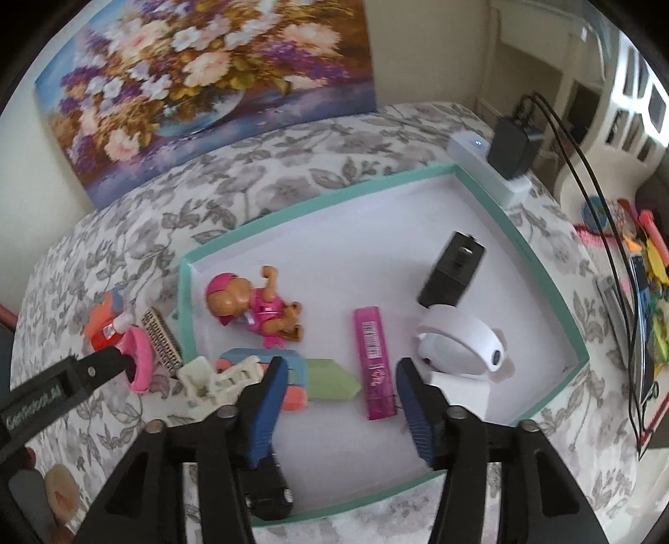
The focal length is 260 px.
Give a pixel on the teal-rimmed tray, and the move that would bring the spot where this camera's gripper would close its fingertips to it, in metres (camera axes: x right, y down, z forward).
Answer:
(540, 276), offset (0.174, -0.052, 0.045)

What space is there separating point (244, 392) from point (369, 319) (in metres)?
0.113

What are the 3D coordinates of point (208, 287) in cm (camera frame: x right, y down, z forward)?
(-10.1, -0.5, 18.1)

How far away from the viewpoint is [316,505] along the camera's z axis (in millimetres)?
138

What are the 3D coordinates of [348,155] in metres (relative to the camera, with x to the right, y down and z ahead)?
(0.012, -0.175, 0.288)

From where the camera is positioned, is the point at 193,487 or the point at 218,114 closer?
the point at 193,487

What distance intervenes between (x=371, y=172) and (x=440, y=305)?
0.186 metres

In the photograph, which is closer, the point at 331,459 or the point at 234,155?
the point at 331,459

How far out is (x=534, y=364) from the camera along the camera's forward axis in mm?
162

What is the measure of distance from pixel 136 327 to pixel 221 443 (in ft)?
0.667

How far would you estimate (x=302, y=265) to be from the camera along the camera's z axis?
220 millimetres

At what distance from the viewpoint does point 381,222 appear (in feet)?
0.761

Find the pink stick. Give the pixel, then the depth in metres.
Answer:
(374, 360), 0.169 metres

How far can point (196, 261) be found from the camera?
0.706 feet

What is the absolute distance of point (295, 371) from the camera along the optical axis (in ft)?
0.537

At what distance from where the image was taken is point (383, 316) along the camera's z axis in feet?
0.637

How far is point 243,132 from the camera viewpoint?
0.333 metres

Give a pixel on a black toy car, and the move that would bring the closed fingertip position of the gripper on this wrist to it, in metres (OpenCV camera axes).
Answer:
(268,490), offset (-0.047, 0.089, -0.004)

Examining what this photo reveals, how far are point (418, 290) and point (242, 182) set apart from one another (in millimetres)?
247

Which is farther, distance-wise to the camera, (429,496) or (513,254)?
(513,254)
